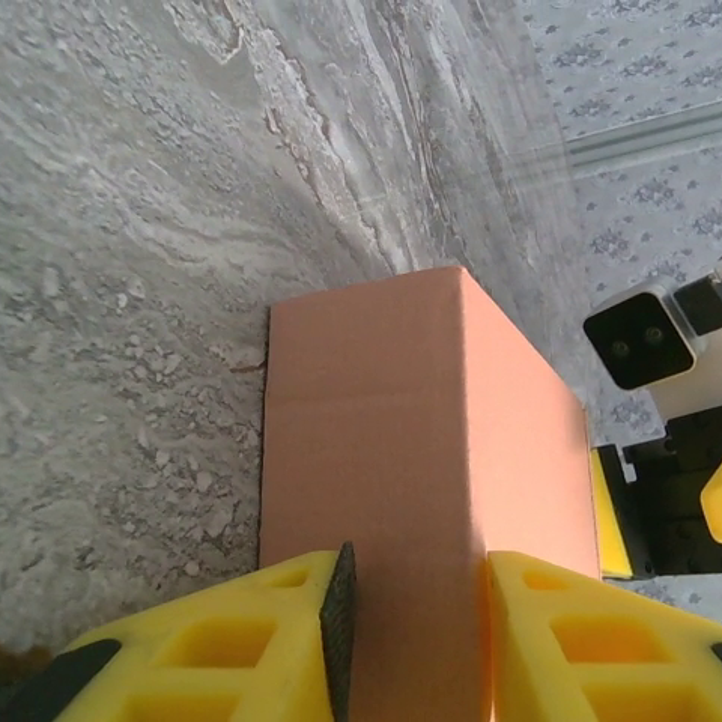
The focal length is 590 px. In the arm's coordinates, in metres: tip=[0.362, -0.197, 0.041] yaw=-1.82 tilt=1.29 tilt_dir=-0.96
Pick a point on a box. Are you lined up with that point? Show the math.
Box: pixel (396, 420)
Spot straight below the gripper: (411, 584)
Gap right in the image ≈ -0.004 m
Gap up in the image ≈ 0.026 m
Image right, in the arm's axes = (cos(yaw), sin(yaw)) = (cos(-1.82), sin(-1.82)) = (-0.247, -0.969)
Image up, in the arm's axes = (-sin(yaw), cos(yaw)) = (0.969, -0.247)
Move = gap right × image right + gap up × image up = -0.004 × (-0.247, -0.969) + 0.026 × (0.969, -0.247) = (0.026, -0.003) m
Goal = tip + move = (0.362, -0.197) + (0.026, -0.003) = (0.388, -0.200) m
Length of the move = √(0.026² + (-0.003)²) = 0.026 m
Lined up (within 0.02 m)? 0.026 ≥ 0.02, so no
